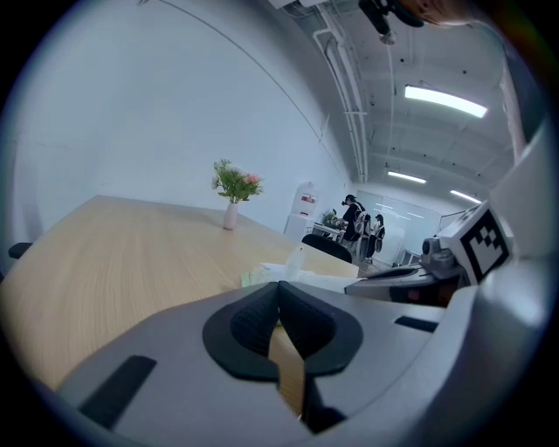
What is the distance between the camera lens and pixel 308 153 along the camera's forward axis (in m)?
1.725

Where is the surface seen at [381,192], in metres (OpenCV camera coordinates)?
(3.583, -1.014, 3.892)

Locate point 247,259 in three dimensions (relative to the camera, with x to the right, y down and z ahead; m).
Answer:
(-0.092, 0.112, 0.367)

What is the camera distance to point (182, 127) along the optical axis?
590 mm

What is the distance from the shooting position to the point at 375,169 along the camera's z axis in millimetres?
3944

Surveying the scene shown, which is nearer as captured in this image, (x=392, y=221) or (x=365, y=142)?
(x=365, y=142)

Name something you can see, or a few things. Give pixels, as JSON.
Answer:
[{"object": "pack", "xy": [259, 276]}]

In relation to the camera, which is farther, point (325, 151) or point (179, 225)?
point (325, 151)

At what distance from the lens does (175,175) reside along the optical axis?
0.666m

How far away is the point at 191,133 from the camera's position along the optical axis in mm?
644

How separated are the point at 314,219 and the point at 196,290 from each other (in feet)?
5.837

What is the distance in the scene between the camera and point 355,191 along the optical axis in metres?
4.364

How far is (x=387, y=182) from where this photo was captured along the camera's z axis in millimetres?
3758

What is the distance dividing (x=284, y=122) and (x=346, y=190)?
3434 mm

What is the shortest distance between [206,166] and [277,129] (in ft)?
2.684

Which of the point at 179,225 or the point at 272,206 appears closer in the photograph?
the point at 179,225

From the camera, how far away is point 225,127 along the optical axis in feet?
2.617

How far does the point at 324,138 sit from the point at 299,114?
2.695 feet
